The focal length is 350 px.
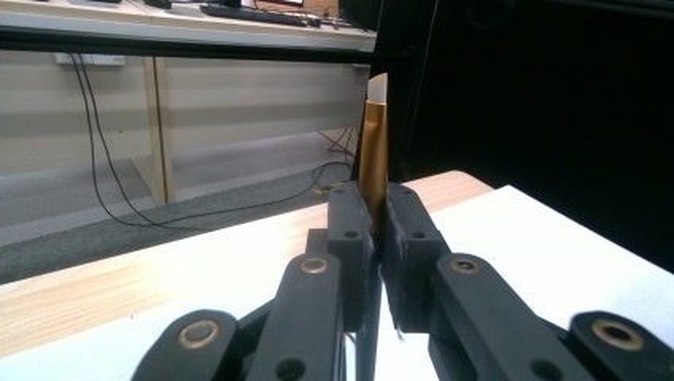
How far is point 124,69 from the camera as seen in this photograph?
112.4 cm

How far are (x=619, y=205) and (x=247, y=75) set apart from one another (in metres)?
1.422

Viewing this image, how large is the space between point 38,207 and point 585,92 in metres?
1.933

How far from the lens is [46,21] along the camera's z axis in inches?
33.70

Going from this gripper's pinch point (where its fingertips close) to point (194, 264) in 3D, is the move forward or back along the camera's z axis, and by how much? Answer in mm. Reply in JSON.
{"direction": "forward", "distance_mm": 243}

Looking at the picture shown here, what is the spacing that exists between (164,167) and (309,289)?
1508 millimetres

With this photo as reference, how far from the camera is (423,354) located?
11.49 inches

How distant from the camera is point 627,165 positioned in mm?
1040

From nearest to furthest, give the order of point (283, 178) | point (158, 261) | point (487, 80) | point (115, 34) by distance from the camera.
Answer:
point (158, 261) → point (115, 34) → point (487, 80) → point (283, 178)

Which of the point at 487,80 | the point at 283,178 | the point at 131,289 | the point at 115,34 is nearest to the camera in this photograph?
the point at 131,289

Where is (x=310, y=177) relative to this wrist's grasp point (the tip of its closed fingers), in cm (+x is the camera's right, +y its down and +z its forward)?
(-15.8, -8.3, 189.2)

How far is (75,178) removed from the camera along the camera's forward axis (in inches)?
54.26

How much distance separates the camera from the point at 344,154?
7.547 feet

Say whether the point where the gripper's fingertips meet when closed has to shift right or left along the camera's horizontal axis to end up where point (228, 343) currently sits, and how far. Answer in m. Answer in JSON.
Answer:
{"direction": "left", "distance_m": 0.027}

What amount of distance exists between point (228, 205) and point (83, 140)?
2.052 feet

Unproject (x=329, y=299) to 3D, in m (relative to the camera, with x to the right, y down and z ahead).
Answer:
(-0.001, 0.020, 0.062)

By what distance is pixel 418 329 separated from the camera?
0.271ft

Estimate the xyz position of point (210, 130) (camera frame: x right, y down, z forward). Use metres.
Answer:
(-0.534, -0.252, 1.462)

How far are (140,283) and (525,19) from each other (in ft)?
4.709

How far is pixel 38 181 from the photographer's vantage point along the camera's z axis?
129.6 cm

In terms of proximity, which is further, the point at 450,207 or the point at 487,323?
the point at 450,207

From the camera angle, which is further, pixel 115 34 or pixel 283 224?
pixel 115 34

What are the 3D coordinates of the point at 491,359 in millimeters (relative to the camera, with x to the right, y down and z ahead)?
(22, 24, 49)

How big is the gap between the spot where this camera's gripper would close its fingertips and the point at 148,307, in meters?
0.278

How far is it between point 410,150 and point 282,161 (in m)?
0.758

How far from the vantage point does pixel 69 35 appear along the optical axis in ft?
2.295

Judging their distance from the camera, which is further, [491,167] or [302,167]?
[302,167]
